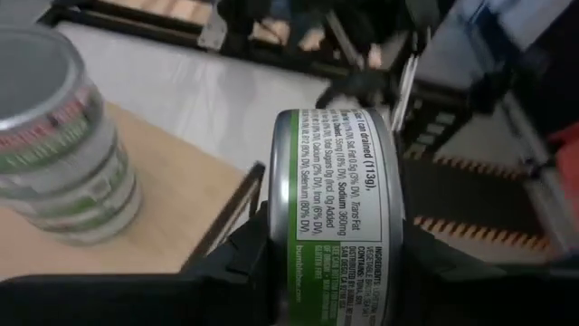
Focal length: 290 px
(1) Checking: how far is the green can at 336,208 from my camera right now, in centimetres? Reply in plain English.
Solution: The green can at 336,208 appears at a camera distance of 7.9 cm.
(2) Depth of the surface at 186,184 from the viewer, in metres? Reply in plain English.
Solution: Measured from the camera, the surface at 186,184 is 0.311 m away.
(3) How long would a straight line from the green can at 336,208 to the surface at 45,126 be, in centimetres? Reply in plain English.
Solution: Measured point to point, the green can at 336,208 and the surface at 45,126 are 15.7 cm apart.
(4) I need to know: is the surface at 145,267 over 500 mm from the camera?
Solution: no
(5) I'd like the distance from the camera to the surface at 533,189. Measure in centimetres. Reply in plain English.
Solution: From the viewpoint of this photo, the surface at 533,189 is 177.7 cm away.
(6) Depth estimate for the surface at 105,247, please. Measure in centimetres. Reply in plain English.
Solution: Measured from the camera, the surface at 105,247 is 26.1 cm away.
